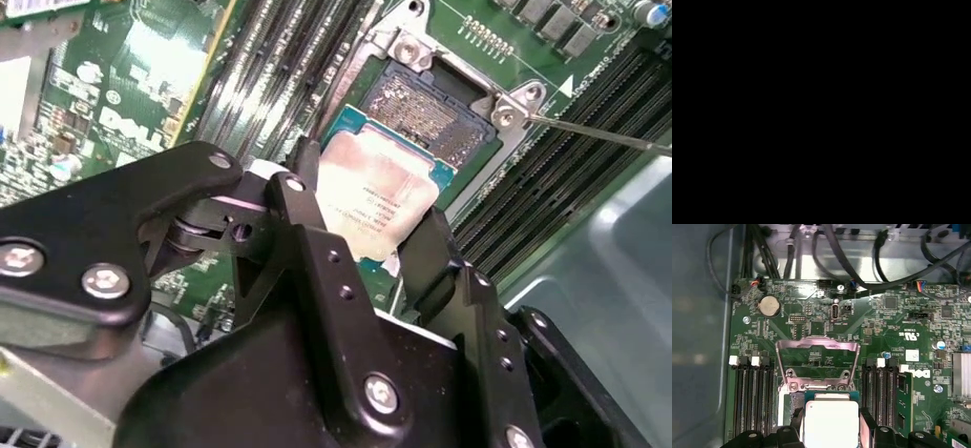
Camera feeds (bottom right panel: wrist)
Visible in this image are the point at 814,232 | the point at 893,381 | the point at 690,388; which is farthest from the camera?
the point at 814,232

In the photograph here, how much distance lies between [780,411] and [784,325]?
3.37 inches

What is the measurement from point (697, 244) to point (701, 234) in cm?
1.1

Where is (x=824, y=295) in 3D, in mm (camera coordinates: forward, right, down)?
(190, 4, -43)

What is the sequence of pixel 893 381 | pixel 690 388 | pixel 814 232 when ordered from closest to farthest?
pixel 690 388
pixel 893 381
pixel 814 232

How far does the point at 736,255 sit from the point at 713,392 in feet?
0.465

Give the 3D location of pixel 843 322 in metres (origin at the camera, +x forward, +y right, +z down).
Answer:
(0.188, 0.023, -0.016)

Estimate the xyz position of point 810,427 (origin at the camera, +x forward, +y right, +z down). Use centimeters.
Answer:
(14.4, -0.7, 7.0)

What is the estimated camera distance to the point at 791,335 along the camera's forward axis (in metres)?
0.188

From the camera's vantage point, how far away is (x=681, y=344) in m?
0.126

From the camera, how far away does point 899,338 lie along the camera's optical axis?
0.614 feet

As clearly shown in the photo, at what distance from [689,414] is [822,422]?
9.9cm

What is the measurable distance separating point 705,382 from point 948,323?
0.772ft

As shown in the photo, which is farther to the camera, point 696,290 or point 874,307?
point 874,307

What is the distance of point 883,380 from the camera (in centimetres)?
18.0

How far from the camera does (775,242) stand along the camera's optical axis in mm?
211

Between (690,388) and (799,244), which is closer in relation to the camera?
(690,388)

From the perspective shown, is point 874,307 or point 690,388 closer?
point 690,388

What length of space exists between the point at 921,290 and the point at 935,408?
0.117m

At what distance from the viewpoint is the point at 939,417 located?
0.182 m

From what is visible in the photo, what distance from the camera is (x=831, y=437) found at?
5.66 inches

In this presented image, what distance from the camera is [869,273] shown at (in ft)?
0.672

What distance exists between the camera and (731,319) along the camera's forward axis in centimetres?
18.9
